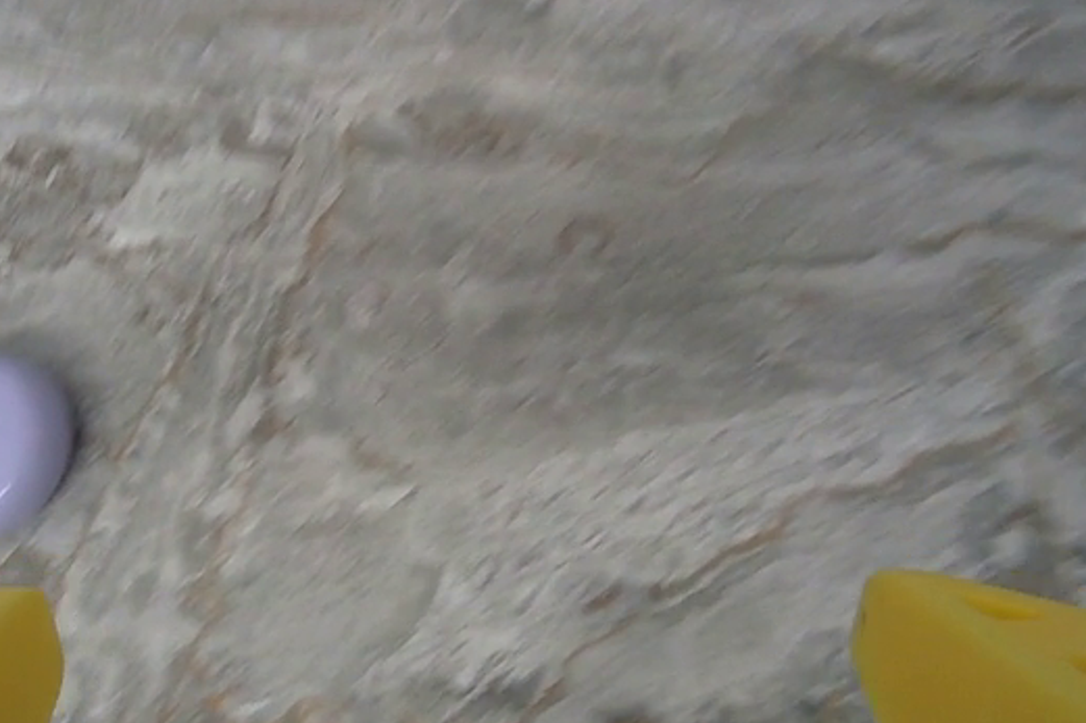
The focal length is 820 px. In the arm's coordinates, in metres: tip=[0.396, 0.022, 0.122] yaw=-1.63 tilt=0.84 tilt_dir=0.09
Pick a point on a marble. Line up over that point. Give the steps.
Marble: at (549, 234)
Going straight down, the gripper lands at: (531, 628)
Gap right in the image ≈ 0.011 m
Gap up in the image ≈ 0.100 m
Image right, in the arm's axes = (cos(yaw), sin(yaw)) = (cos(-1.63), sin(-1.63)) = (-0.059, -0.998)
Image up, in the arm's axes = (-sin(yaw), cos(yaw)) = (0.998, -0.059)
Move = gap right × image right + gap up × image up = 0.011 × (-0.059, -0.998) + 0.100 × (0.998, -0.059) = (0.099, -0.017) m
Target = tip + move = (0.396, 0.022) + (0.099, -0.017) = (0.495, 0.005) m
Distance to move = √(0.099² + (-0.017)²) = 0.100 m
Lined up before the move (within 0.02 m)? 0.100 ≥ 0.02, so no
